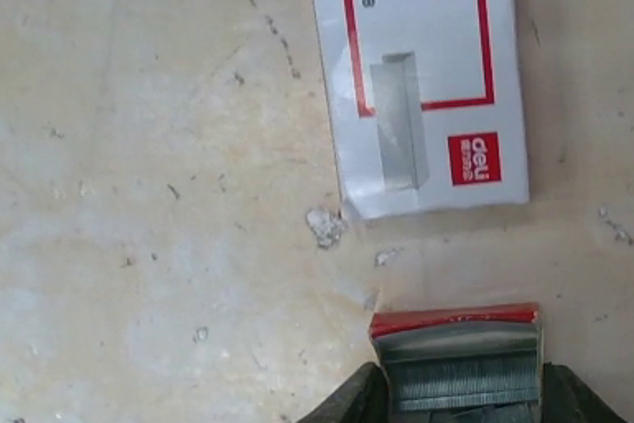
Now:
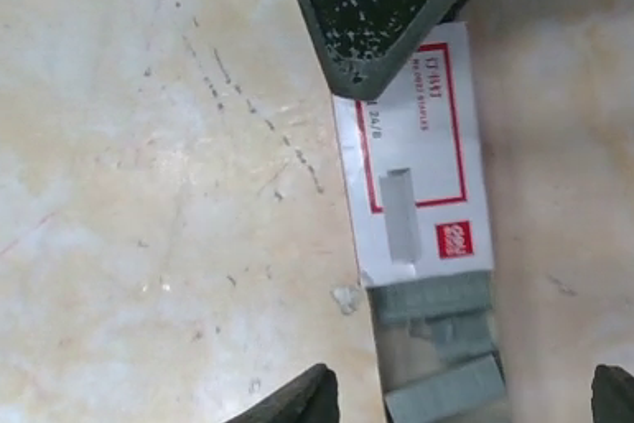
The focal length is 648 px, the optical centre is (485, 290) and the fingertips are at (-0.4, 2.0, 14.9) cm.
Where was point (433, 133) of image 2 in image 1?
[448, 2]
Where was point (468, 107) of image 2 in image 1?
out of view
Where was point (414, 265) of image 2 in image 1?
[416, 192]
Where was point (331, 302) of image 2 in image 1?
[304, 229]
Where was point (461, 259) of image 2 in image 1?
[483, 186]
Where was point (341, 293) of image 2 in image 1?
[318, 220]
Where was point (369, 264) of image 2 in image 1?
[356, 187]
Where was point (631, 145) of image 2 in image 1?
out of view
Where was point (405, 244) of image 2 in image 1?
[405, 163]
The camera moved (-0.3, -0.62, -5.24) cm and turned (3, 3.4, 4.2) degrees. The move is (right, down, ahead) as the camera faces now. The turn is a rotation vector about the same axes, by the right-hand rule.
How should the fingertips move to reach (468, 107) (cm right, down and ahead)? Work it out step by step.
In image 1: out of view, so can't triangulate
Depth ~ 17.6 cm
Right of the camera = (x - centre x) * depth / focal length = (468 - 485) * 17.6 / 648 = -0.5 cm
Down from the camera = (y - centre y) * depth / focal length = (107 - 290) * 17.6 / 648 = -5.0 cm
From the fingertips = (right, down, depth) - fingertips = (-0.5, -5.0, 17.6) - (-0.4, 2.0, 14.9) = (-0.1, -7.0, 2.7) cm
Between the fingers? no
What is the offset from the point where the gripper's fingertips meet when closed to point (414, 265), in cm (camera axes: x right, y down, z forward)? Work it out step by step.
In image 1: (416, 192)
Lens distortion: small
With the camera's turn undone = (416, 192) rotated by (-3, -3.4, -4.2) degrees = (372, 232)
Parallax in x = 372 - 414 = -42 px
Pixels from centre = 372 - 485 = -113 px
Depth = (focal length * move right - pixels from centre * move ahead) / parallax = (648 * (-0.3) - (-113) * (-5.24)) / (-42) = (-194.4 - 592.12) / (-42) = -786.52 / (-42) = 18.7 cm
Right of the camera = (x - centre x) * depth / focal length = (414 - 485) * 18.7 / 648 = -2.0 cm
Down from the camera = (y - centre y) * depth / focal length = (265 - 290) * 18.7 / 648 = -0.7 cm
From the fingertips = (right, down, depth) - fingertips = (-2.0, -0.7, 18.7) - (-0.4, 2.0, 14.9) = (-1.6, -2.7, 3.8) cm
Between the fingers? no
